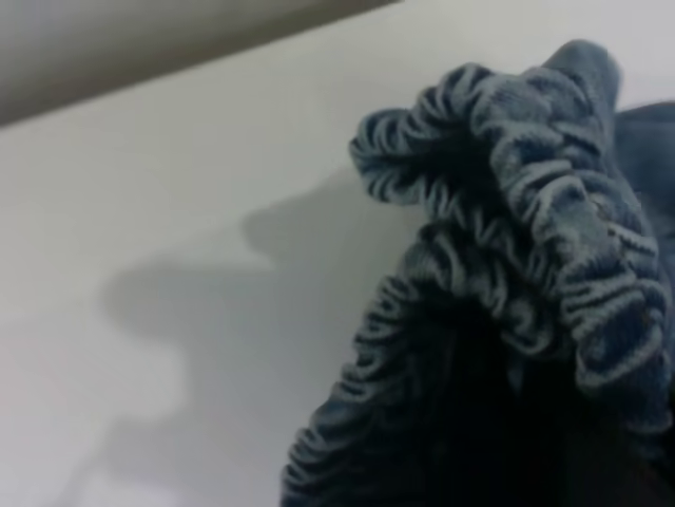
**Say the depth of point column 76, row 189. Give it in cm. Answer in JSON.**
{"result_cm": 38.6}

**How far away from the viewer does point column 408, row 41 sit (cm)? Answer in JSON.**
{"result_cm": 42.7}

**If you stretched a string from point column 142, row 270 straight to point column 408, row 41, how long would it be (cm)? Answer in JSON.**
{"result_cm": 22.4}

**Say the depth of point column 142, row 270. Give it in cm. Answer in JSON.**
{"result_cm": 37.6}

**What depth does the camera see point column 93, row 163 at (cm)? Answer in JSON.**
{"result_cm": 39.0}

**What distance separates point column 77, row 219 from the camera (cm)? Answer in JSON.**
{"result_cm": 38.2}

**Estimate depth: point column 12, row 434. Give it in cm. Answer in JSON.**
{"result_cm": 34.3}

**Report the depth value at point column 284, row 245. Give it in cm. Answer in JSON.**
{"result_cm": 38.3}

